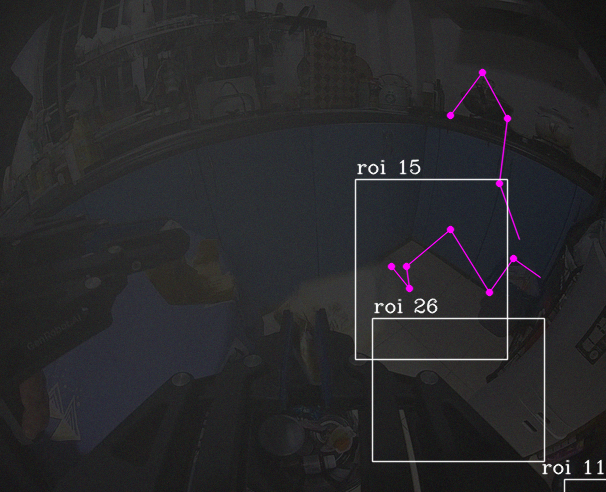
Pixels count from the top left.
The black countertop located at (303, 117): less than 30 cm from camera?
no
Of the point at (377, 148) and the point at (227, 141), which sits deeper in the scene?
Looks like the point at (377, 148).
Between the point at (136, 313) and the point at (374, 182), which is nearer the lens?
The point at (136, 313) sits closer.
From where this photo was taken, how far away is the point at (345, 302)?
13.2 cm or so.
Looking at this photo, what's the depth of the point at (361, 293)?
Depth: 13.6 cm.
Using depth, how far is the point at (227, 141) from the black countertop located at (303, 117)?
Around 25.3 cm, point to point.
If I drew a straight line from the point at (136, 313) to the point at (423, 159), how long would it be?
approx 132.1 cm
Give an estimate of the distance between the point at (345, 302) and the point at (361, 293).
1.2 cm
